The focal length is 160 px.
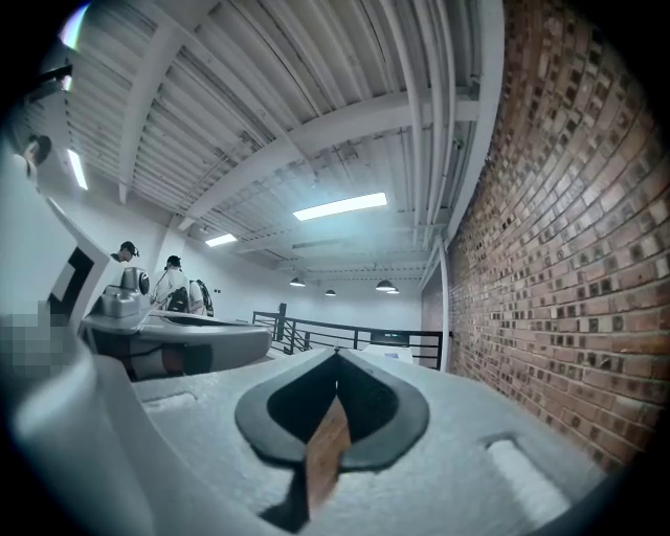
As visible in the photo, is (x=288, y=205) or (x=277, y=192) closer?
(x=277, y=192)

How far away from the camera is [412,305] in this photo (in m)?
6.033

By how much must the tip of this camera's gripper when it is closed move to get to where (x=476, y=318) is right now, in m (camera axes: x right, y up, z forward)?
(1.456, -0.460, 1.181)

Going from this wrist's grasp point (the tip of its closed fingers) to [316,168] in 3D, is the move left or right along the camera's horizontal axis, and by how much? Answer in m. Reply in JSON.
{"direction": "left", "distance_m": 0.261}

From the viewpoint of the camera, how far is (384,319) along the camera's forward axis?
6283mm

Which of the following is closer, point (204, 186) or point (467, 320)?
point (467, 320)

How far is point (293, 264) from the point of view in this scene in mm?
5405

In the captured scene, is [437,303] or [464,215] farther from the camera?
[437,303]

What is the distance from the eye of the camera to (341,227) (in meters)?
3.123

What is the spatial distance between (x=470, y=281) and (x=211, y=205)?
395.0 cm

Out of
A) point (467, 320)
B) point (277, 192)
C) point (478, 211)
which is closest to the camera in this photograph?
point (478, 211)

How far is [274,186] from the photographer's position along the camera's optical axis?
7.590 feet

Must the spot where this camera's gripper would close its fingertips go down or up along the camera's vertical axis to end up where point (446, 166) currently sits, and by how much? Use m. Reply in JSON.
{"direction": "up", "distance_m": 1.066}

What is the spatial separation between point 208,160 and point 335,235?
8.239 ft

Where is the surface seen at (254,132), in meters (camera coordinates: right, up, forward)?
(-0.930, 1.560, 1.356)

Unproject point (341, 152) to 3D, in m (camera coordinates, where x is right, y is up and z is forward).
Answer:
(0.062, 1.407, 1.657)

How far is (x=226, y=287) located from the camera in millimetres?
4432

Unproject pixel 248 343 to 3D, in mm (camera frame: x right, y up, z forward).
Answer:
(-67, -57, 106)

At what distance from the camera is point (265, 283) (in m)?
5.751

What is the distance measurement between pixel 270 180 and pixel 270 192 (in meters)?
0.287

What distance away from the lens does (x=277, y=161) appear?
1469mm

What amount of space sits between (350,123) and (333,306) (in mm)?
6840

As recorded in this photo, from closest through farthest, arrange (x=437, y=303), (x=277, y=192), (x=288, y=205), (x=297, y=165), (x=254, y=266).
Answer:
(x=297, y=165), (x=277, y=192), (x=288, y=205), (x=437, y=303), (x=254, y=266)

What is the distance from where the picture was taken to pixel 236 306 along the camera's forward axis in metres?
4.688

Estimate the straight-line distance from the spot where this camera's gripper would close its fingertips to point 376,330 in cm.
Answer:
281.2

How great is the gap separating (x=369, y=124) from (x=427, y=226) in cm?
175.5

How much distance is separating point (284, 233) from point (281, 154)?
2.553 m
